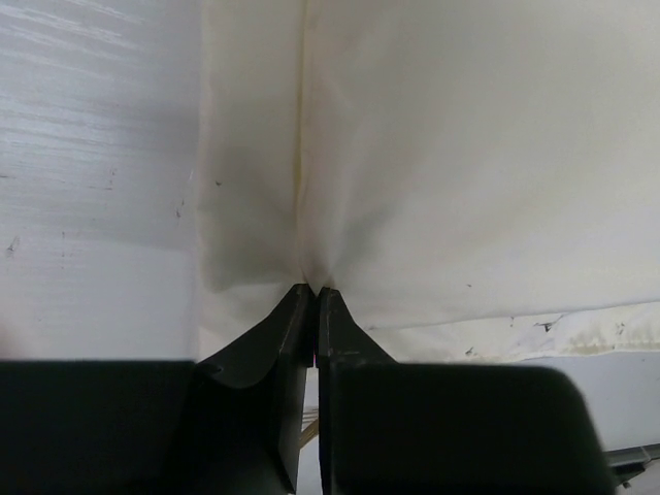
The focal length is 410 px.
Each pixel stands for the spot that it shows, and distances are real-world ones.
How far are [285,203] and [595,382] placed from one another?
31.1 centimetres

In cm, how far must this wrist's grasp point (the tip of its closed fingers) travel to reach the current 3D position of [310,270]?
1.0

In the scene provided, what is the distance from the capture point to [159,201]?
0.399 ft

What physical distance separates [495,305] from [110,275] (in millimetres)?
165

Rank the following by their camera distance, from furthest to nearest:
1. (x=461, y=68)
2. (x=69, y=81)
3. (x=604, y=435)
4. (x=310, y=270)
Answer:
(x=604, y=435) > (x=310, y=270) > (x=461, y=68) > (x=69, y=81)

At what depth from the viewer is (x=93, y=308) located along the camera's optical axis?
144 millimetres

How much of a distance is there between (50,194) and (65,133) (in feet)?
0.07

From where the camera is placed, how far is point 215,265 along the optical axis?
14.2 cm

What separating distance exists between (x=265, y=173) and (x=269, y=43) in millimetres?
36

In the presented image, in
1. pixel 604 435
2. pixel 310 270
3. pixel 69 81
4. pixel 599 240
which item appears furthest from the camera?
pixel 604 435

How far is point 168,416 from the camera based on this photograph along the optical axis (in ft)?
0.12

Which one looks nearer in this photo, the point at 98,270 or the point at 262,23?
the point at 262,23

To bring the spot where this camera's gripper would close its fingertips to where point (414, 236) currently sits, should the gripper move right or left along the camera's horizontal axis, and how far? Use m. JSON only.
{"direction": "right", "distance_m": 0.038}

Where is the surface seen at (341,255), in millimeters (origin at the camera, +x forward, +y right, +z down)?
(149, 4, 1)

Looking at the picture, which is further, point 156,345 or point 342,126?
point 156,345

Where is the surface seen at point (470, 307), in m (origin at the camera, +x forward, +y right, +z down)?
(0.190, 0.066, 0.027)

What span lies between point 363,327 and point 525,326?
9.2cm

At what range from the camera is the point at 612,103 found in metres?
0.13

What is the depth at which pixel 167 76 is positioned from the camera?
0.10 metres

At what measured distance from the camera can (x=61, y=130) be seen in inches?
4.00

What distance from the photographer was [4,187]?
108 millimetres

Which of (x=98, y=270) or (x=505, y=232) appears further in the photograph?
(x=505, y=232)

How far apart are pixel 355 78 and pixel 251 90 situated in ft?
0.09

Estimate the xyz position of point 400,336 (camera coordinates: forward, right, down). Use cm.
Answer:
(19.0, 3.3, 4.0)

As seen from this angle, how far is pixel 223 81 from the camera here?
0.337 feet

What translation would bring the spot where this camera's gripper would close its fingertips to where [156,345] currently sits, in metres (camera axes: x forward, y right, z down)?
(0.015, -0.065, 0.022)

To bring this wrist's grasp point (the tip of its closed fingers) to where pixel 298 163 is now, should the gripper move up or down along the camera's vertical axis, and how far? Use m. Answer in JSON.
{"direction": "up", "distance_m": 0.043}
